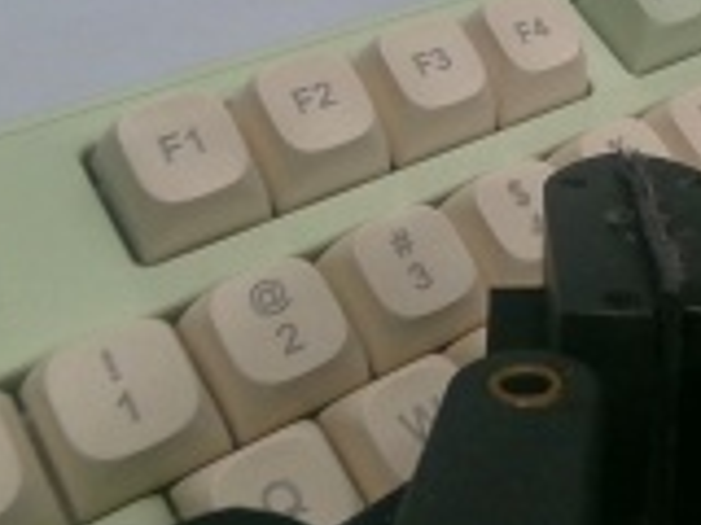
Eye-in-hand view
Given point [164, 76] and point [208, 133], the farther one from the lens is point [164, 76].
When point [212, 304] and point [278, 37] are compared by distance to the camera, the closer is point [212, 304].
A straight line from point [322, 234] to point [650, 487] would be 6.6 cm long.
Measured point to point, point [361, 124] and point [278, 37] are 6.9 cm apart.
The estimated depth of point [650, 487] from the camera is 7.6 cm.
The 3D distance between point [212, 304] and point [208, 133] comes to 2.4 cm.
